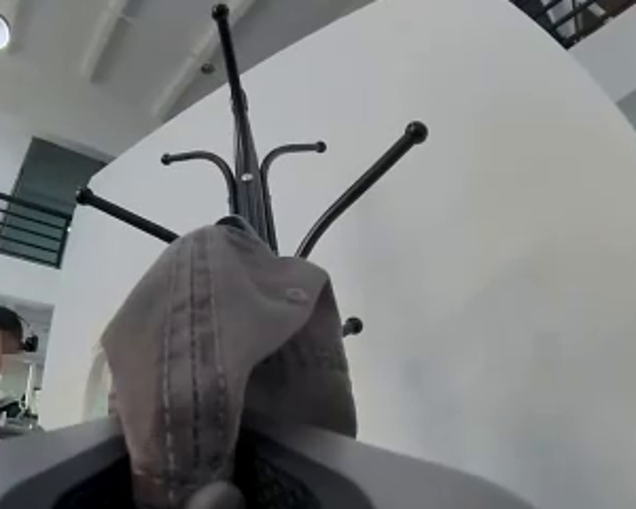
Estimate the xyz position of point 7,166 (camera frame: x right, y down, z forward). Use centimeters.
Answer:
(-375.5, -116.5, 263.7)

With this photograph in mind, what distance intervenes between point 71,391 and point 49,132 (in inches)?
158.32

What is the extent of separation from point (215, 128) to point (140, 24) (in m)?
4.03

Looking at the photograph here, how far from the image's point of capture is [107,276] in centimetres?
143.1

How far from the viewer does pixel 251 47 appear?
13.865ft

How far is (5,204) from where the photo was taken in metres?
2.50

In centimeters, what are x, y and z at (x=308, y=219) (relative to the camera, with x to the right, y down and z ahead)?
(-1.8, -7.1, 66.2)

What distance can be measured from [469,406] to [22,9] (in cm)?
555.4

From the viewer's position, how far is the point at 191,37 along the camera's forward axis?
377.6 centimetres

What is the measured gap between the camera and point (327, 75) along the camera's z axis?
0.76 meters

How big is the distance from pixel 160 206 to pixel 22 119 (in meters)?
4.13

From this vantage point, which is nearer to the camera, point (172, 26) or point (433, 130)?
point (433, 130)

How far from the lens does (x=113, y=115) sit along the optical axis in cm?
420.4

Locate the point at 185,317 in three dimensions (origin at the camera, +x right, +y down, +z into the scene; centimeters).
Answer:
(-3.6, 1.8, 8.3)

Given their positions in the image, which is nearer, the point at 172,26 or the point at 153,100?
the point at 172,26

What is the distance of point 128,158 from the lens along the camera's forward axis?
1849mm

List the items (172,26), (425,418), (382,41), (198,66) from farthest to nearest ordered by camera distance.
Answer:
(198,66), (172,26), (382,41), (425,418)

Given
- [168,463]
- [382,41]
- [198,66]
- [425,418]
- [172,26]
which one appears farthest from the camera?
[198,66]

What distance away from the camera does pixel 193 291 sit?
0.09 m

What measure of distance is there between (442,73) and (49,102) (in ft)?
17.61

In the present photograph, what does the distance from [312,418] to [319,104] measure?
29.74 inches

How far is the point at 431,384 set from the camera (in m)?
0.43

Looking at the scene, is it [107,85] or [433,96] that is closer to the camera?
[433,96]
